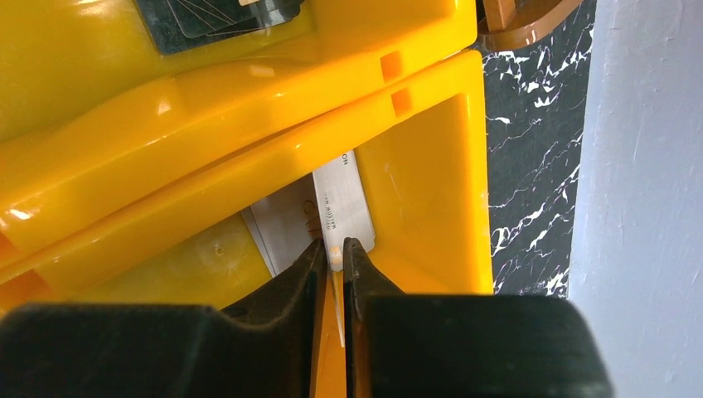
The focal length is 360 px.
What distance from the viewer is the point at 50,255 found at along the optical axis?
0.060 m

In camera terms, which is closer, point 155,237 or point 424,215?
point 155,237

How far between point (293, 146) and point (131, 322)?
0.053 metres

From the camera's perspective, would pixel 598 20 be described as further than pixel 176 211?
Yes

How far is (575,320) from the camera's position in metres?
0.033

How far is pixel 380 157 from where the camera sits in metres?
0.163

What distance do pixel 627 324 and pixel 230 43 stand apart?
53.1 cm

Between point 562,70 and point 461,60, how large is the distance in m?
0.236

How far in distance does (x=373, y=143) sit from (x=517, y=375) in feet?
0.453

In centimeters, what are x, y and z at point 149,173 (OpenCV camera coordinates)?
(-3.7, -0.5, 6.6)

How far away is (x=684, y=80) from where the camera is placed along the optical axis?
286 millimetres

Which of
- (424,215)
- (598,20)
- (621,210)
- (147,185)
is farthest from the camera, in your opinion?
(621,210)

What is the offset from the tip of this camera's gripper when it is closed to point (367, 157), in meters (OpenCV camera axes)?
(0.015, -0.039, 0.022)

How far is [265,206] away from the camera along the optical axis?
164 mm

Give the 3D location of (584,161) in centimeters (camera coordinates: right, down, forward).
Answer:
(23.4, -4.2, 35.9)

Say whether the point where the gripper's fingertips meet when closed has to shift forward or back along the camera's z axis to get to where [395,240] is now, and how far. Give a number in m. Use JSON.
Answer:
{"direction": "forward", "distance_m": 0.045}

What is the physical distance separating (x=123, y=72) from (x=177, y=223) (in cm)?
8.4

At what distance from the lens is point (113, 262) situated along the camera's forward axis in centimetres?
6.6

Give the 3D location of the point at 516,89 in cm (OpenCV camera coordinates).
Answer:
(11.8, -8.1, 25.5)

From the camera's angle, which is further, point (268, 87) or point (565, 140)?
point (565, 140)

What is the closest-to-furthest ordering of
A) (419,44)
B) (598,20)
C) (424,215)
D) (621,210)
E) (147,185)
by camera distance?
(147,185), (419,44), (424,215), (598,20), (621,210)

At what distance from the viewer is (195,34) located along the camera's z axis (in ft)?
0.423

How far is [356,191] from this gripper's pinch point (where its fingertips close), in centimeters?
4.5

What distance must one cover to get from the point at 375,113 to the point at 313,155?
0.020 m

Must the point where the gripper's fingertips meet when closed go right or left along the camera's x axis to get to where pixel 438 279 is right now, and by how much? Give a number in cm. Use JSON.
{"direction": "right", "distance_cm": 5.0}

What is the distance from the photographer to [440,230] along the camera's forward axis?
0.154m

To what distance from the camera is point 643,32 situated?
0.956 feet
